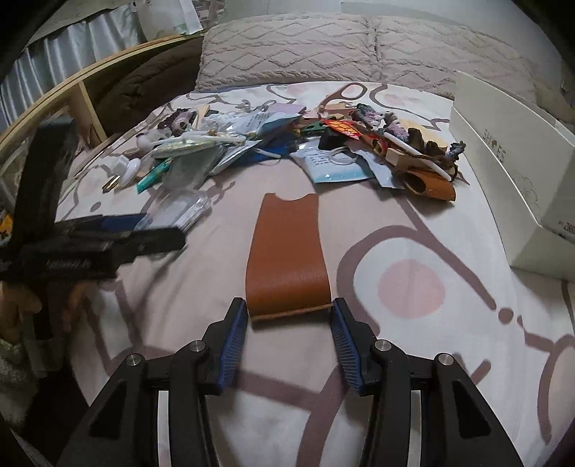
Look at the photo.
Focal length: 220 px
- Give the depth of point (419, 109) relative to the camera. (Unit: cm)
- 31.4cm
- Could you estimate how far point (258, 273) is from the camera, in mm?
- 119mm
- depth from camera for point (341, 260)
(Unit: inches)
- 5.5in
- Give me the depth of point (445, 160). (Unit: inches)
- 6.5in
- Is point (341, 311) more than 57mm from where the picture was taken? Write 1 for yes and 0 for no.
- 1
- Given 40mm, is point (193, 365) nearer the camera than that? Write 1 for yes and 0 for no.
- 0
